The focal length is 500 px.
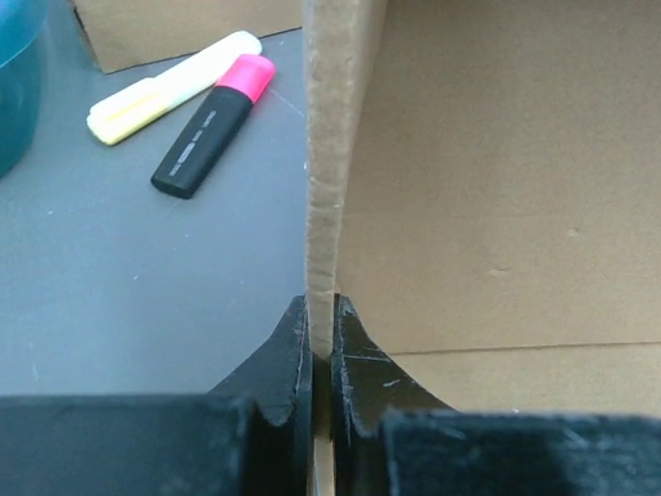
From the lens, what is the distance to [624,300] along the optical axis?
0.623 feet

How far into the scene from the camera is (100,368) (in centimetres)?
21.2

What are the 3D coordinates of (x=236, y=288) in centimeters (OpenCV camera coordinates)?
(-4.4, 1.9, 23.4)

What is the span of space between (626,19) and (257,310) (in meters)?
0.171

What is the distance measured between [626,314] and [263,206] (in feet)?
0.560

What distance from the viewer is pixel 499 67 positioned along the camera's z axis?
0.129 metres

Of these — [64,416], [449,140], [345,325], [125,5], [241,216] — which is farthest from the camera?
[125,5]

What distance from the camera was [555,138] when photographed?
0.462 feet

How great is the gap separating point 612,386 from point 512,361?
4.2 centimetres

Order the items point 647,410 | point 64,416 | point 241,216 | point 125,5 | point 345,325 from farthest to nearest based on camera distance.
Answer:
point 125,5 → point 241,216 → point 647,410 → point 345,325 → point 64,416

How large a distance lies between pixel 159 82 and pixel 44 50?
0.352 feet

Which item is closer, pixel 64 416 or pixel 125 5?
pixel 64 416

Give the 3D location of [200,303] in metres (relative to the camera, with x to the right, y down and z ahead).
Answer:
(-0.060, 0.026, 0.230)

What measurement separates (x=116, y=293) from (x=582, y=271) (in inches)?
7.75

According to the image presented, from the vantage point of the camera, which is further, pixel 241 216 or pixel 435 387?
pixel 241 216

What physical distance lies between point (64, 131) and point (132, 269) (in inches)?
4.41

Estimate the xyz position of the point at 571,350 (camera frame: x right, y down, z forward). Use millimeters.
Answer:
(101, 43, 211)

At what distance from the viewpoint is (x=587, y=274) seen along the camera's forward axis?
17.8 centimetres

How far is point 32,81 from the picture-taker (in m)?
0.283

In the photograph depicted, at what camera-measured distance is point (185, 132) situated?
10.73 inches

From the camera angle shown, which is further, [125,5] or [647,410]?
[125,5]

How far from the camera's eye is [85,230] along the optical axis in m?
0.251

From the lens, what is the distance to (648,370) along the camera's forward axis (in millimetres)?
209
